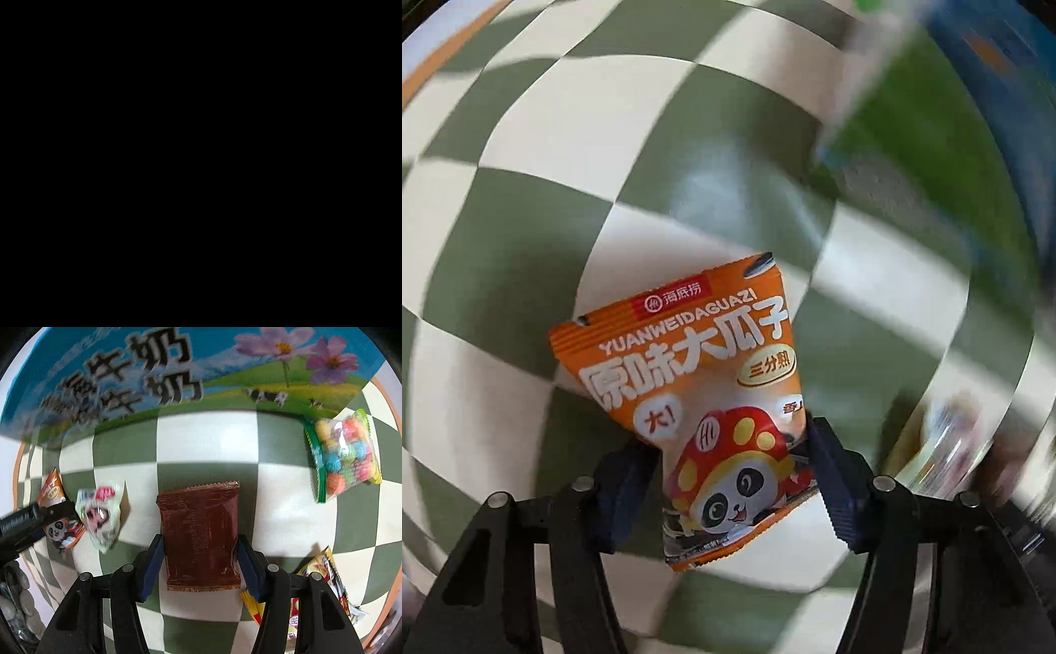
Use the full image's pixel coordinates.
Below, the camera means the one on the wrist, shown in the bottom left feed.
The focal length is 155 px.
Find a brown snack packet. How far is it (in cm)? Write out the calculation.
Location: (201, 535)
Edges: (164, 541), (237, 535)
Size in the image = sqrt((237 - 164)^2 + (541 - 535)^2) = 73 px
True size ≈ 5.6 cm
Depth = focal length * true size / size in the image = 155 * 5.6 / 73 = 11.9 cm
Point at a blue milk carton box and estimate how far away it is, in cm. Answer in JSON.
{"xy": [156, 370], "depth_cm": 9.2}
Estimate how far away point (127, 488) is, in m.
0.184
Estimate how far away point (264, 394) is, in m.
0.122
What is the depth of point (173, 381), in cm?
11.0
